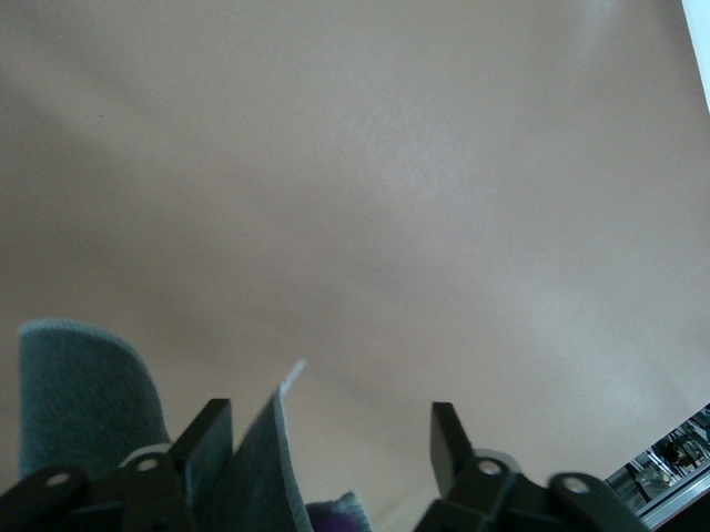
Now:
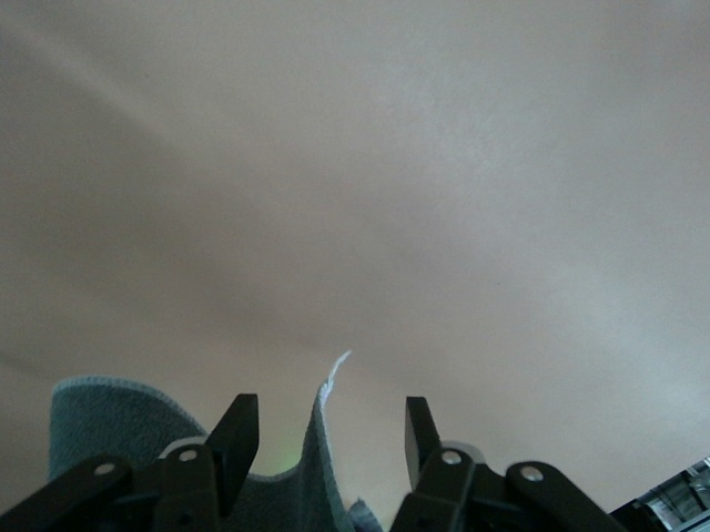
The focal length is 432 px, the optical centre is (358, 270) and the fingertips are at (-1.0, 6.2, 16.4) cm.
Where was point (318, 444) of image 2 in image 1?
[277, 447]
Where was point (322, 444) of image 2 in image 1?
[281, 448]
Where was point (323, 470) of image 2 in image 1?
[282, 469]
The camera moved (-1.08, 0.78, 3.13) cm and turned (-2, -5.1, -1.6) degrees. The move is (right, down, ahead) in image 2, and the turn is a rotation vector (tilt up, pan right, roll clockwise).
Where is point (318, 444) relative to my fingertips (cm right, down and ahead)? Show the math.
Same point in image 1: (277, 447)
Lens distortion: too large to triangulate
Depth by eye ≈ 15.1 cm
Right of the camera = (x - centre x) × depth / focal length = (318 - 358) × 15.1 / 432 = -1.4 cm
Down from the camera = (y - centre y) × depth / focal length = (444 - 270) × 15.1 / 432 = 6.1 cm
Offset = (right, down, depth) - fingertips = (-1.4, 6.1, 15.1) - (-1.0, 6.2, 16.4) = (-0.4, -0.1, -1.3) cm
Between the fingers? yes
